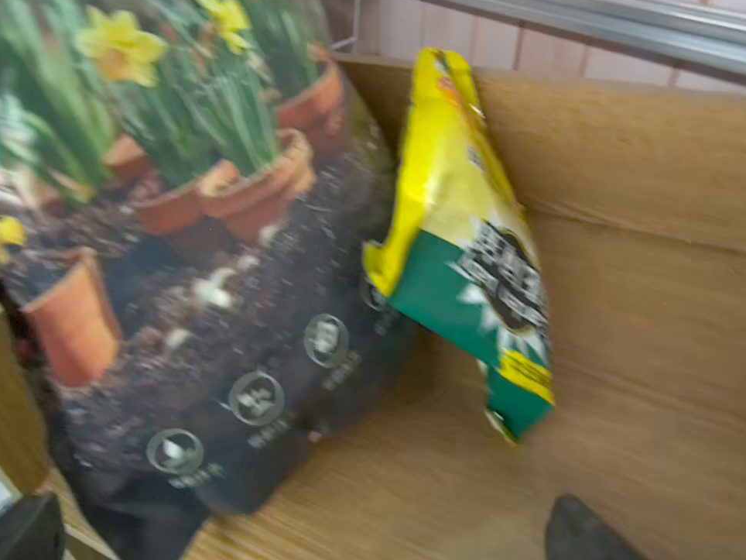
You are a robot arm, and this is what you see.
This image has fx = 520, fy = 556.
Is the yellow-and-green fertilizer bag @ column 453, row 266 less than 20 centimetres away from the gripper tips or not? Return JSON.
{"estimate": true}
